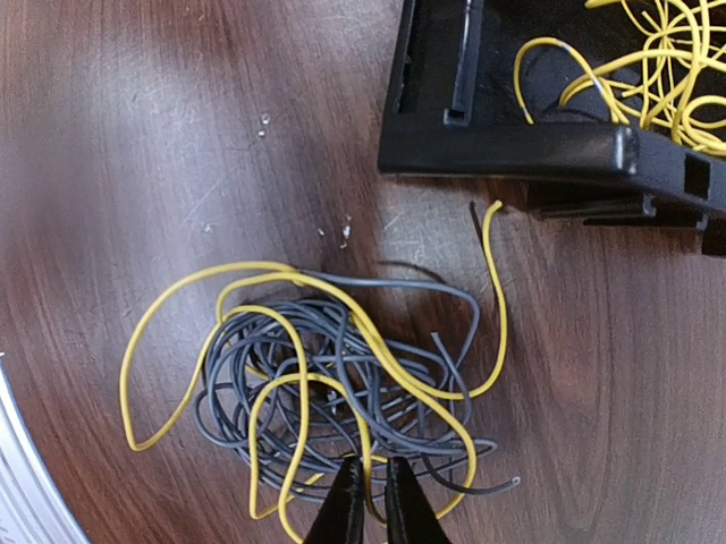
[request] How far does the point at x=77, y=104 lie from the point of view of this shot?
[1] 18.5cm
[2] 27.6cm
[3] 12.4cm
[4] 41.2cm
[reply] [3] 12.4cm
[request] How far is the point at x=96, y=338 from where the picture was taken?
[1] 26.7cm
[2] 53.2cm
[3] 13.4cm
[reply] [3] 13.4cm
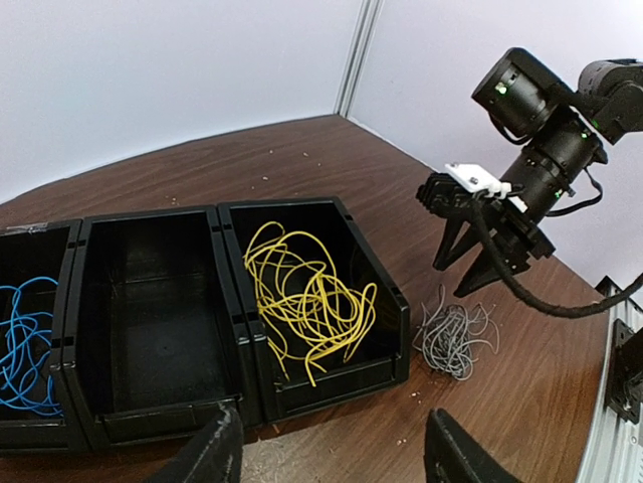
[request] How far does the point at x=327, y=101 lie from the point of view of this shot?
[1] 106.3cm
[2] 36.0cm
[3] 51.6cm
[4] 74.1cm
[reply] [4] 74.1cm
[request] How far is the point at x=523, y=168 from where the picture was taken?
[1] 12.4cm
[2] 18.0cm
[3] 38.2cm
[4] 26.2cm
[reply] [4] 26.2cm
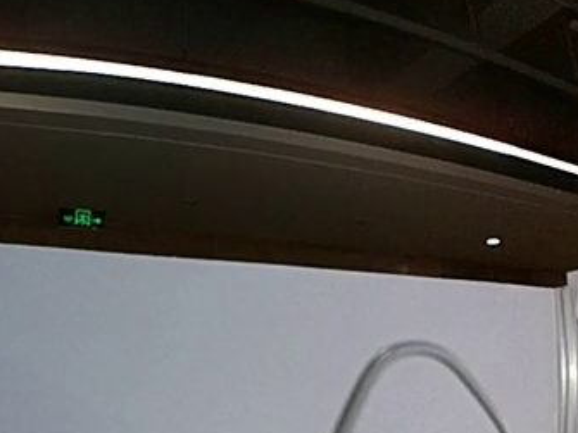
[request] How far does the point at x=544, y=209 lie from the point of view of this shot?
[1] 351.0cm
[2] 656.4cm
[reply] [1] 351.0cm
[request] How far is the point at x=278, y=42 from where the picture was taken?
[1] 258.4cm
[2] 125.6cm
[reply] [1] 258.4cm
